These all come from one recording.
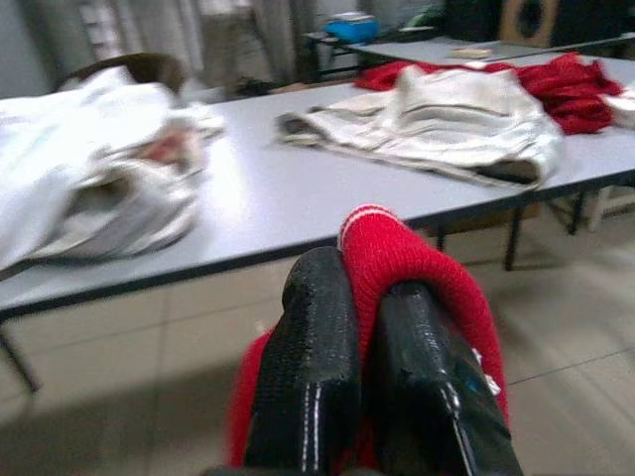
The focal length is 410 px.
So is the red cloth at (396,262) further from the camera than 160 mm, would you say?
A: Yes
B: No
B
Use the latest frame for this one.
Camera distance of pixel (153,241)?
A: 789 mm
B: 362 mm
B
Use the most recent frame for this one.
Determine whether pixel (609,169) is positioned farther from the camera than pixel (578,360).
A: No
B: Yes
A
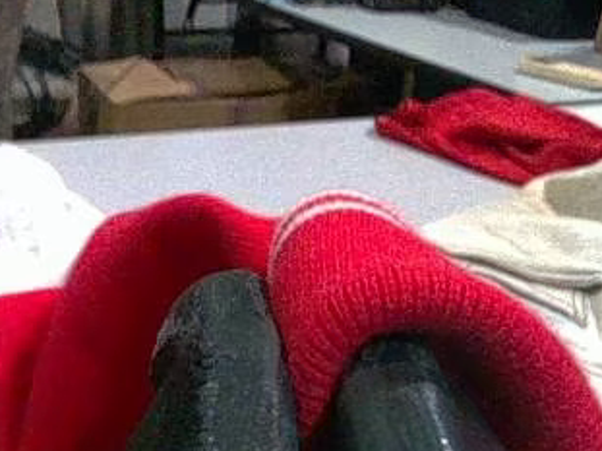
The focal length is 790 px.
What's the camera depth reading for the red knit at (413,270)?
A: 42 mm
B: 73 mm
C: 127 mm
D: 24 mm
B
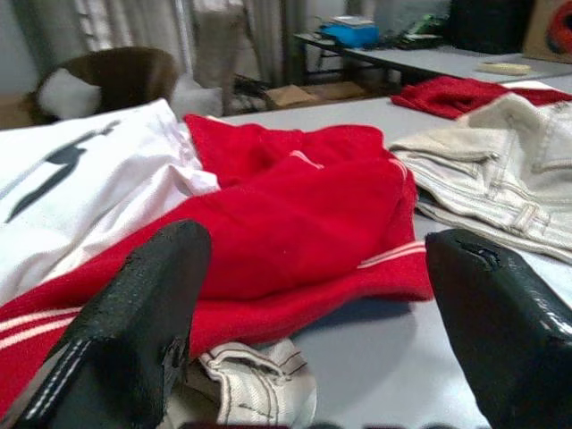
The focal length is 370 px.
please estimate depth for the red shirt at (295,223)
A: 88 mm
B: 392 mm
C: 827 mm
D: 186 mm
D
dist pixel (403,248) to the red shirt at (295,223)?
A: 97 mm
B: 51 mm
A
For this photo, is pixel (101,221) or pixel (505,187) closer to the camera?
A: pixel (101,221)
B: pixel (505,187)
A
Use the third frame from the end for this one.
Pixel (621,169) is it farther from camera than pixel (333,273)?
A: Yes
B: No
A
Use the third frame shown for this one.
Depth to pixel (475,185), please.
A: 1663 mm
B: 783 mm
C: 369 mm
C
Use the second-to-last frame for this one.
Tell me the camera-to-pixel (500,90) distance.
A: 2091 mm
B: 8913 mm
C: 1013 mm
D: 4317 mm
C
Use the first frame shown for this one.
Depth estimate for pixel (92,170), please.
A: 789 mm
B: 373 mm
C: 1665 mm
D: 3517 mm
B
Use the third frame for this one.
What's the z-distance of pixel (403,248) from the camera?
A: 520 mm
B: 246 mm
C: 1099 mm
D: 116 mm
B
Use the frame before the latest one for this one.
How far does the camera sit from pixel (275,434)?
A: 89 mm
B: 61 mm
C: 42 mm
B
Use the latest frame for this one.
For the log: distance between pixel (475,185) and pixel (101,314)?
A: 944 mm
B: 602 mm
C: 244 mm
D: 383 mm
D
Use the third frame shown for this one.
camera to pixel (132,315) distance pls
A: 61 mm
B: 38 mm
A
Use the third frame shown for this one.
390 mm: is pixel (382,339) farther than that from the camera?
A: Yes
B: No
B
